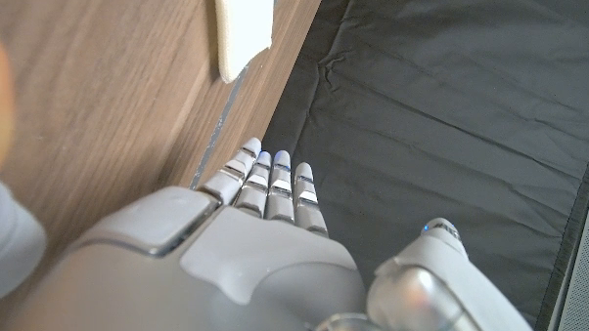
depth check: the spot at 406,106 vs the sticky note at 244,28, which is farther The spot at 406,106
The spot at 245,14 and the spot at 101,88: which is further from the camera? The spot at 245,14
How far back from the lens is the spot at 64,186? 12.4 cm
